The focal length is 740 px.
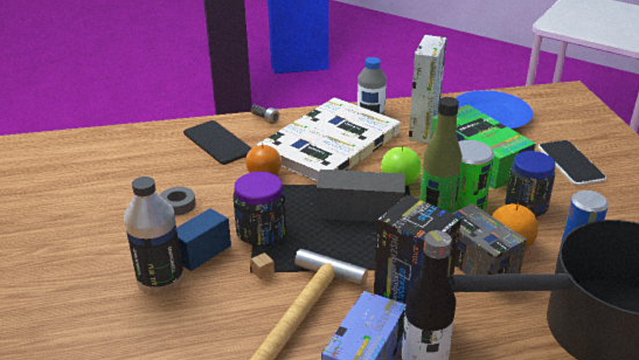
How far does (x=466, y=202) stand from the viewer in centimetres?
122.2

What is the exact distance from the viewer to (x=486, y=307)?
1.052 meters

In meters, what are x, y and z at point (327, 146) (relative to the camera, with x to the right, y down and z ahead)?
(0.016, -0.062, 1.379)

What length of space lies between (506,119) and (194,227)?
0.720 meters

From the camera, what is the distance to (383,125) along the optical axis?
1.444 metres

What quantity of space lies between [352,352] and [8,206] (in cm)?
70.1

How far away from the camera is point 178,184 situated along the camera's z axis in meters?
1.327

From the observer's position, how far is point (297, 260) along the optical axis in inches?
43.92

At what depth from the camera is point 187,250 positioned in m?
1.105

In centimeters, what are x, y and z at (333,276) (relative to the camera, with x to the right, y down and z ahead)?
(2.1, 14.3, 109.0)

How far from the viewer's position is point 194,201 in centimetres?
126.3

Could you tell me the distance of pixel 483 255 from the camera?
1064mm

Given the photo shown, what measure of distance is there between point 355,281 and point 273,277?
12.7 centimetres

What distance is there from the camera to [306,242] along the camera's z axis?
118.0cm

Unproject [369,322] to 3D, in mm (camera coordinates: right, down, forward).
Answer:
(64, 181, 928)

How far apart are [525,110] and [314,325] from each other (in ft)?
2.462
